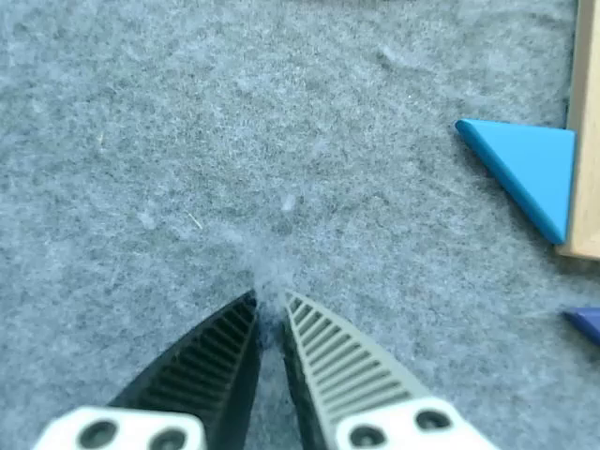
What's the depth of the spot at pixel column 466, row 232 in this frame in centimeters? Leave out the unit.

13.1

Give me the range from the camera to the spot at pixel column 247, row 330. [centimeters] Leave out the unit.

11.2

The spot at pixel column 414, row 21 and the spot at pixel column 159, row 389: which of them is farther from the lens?

spot at pixel column 414, row 21

Can you tell how far the spot at pixel column 341, row 292 is from the camera in centimeters? Leave out the unit.

13.0

